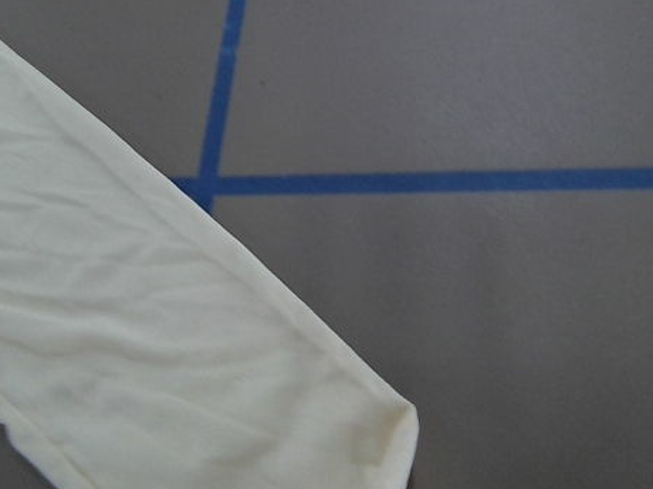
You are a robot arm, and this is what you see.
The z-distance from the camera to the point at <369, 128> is 30 centimeters.
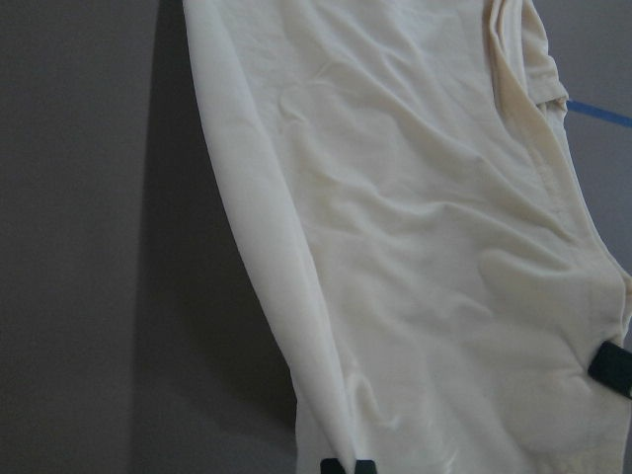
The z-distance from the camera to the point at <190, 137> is 26 centimeters.
